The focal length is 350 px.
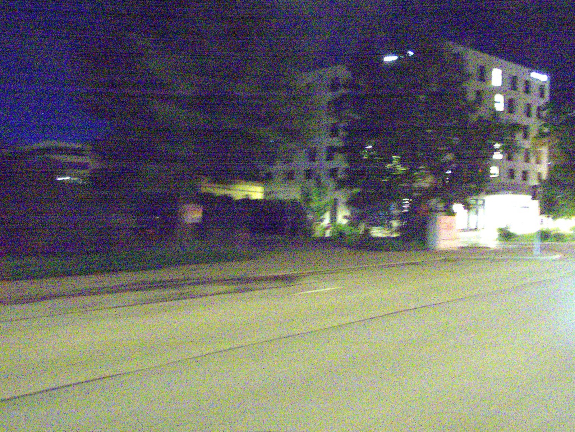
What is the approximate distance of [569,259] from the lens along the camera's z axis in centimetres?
1340

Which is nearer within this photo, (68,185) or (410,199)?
(68,185)

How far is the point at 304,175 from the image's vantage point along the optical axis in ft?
160

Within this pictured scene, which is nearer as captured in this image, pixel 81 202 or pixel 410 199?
pixel 81 202

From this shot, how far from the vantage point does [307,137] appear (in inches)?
443

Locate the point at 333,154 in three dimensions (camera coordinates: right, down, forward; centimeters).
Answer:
(589, -762, 4640)

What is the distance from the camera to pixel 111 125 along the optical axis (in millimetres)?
10080

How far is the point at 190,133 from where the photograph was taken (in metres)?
9.29

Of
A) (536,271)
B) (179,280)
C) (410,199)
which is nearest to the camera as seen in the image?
(179,280)

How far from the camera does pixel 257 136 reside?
11544 millimetres

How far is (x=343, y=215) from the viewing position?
150 feet

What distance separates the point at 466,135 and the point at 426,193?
446 centimetres

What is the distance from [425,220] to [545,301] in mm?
11823

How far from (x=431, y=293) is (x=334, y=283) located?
1919 mm

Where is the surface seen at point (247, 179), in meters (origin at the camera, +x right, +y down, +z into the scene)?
(-3.44, -3.01, 29.95)

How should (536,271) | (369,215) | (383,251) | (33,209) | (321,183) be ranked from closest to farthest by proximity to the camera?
(33,209) < (536,271) < (383,251) < (369,215) < (321,183)

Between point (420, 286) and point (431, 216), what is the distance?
393 inches

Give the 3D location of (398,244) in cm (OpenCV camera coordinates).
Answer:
(475, 117, 1547)

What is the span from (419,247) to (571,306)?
31.8ft

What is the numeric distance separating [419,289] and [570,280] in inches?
169

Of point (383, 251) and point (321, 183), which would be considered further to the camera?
point (321, 183)

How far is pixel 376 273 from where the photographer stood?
9260 mm

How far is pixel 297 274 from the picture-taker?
8.86 metres
